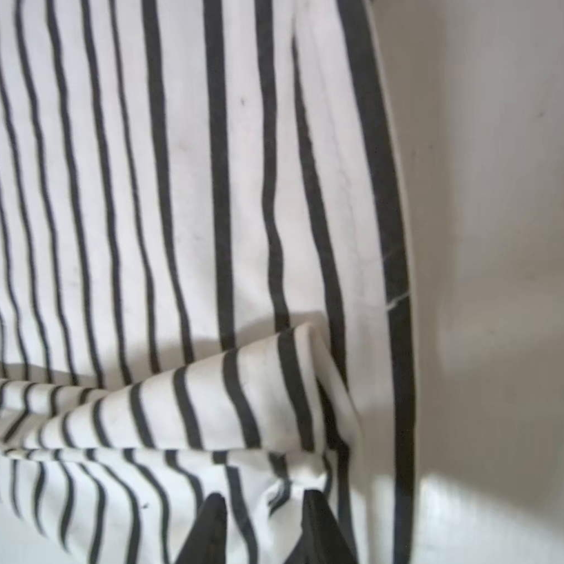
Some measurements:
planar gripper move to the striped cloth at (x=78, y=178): 7 cm to the left / 6 cm up
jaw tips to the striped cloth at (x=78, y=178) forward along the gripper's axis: 8 cm
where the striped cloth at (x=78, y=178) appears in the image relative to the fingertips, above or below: above
